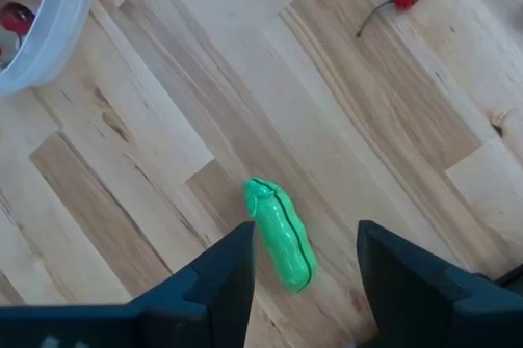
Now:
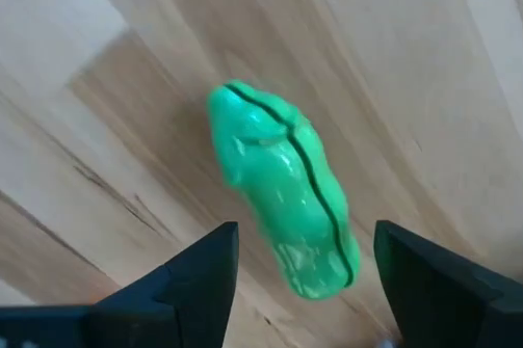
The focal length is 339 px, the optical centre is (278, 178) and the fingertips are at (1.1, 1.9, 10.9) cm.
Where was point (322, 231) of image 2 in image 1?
[293, 242]
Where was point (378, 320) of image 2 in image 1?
[342, 323]
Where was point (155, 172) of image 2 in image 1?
[218, 224]
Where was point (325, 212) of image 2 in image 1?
[294, 232]
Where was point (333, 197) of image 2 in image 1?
[297, 225]
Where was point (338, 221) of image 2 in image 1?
[300, 236]
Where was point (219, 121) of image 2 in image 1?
[248, 192]
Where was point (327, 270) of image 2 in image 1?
[296, 267]
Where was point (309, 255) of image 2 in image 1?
[287, 257]
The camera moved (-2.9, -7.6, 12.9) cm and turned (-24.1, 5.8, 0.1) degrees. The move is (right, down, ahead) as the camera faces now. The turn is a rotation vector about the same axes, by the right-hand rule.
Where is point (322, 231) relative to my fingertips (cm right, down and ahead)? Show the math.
Same point in image 1: (293, 242)
Lens distortion: small
Without the rotation = (293, 242) rotated by (24.1, -5.8, -0.1) degrees = (258, 97)
Disparity in y = 97 − 231 = -134 px
Pixels from centre = 97 − 178 = -81 px
Depth = (focal length × move down − pixels from centre × move ahead) ÷ disparity = (339 × (-7.6) − (-81) × 12.9) ÷ (-134) = (-2576.4 − (-1044.9)) ÷ (-134) = -1531.5 ÷ (-134) = 11.4 cm
Right of the camera = (x − centre x) × depth ÷ focal length = (322 − 278) × 11.4 ÷ 339 = 1.5 cm
Down from the camera = (y − centre y) × depth ÷ focal length = (231 − 178) × 11.4 ÷ 339 = 1.8 cm
From the fingertips = (right, down, depth) − fingertips = (1.5, 1.8, 11.4) − (1.1, 1.9, 10.9) = (0.4, -0.1, 0.5) cm
Between the fingers? maybe
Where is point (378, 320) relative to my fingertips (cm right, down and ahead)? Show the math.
Same point in image 1: (342, 323)
Lens distortion: small
Without the rotation = (342, 323) rotated by (24.1, -5.8, -0.1) degrees = (303, 171)
Disparity in y = 171 − 320 = -149 px
Pixels from centre = 171 − 178 = -7 px
Depth = (focal length × move down − pixels from centre × move ahead) ÷ disparity = (339 × (-7.6) − (-7) × 12.9) ÷ (-149) = (-2576.4 − (-90.3)) ÷ (-149) = -2486.1 ÷ (-149) = 16.7 cm
Right of the camera = (x − centre x) × depth ÷ focal length = (378 − 278) × 16.7 ÷ 339 = 4.9 cm
Down from the camera = (y − centre y) × depth ÷ focal length = (320 − 178) × 16.7 ÷ 339 = 7.0 cm
From the fingertips = (right, down, depth) − fingertips = (4.9, 7.0, 16.7) − (1.1, 1.9, 10.9) = (3.8, 5.1, 5.8) cm
Between the fingers? no
